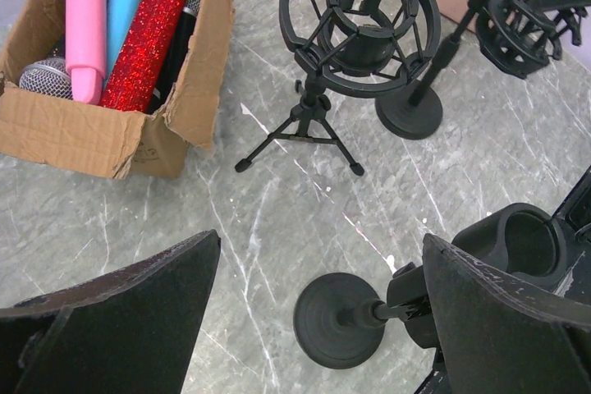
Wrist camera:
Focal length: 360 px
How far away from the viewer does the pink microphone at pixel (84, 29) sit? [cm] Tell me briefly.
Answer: I'd say 33.3 centimetres.
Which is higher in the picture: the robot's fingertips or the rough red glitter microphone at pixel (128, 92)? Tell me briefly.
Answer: In the picture, the rough red glitter microphone at pixel (128, 92) appears higher than the robot's fingertips.
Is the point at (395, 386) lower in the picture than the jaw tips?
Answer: Yes.
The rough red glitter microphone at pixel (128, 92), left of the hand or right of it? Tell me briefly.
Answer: Confirmed: left.
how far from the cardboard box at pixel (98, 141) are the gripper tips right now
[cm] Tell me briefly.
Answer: Roughly 27.6 centimetres.
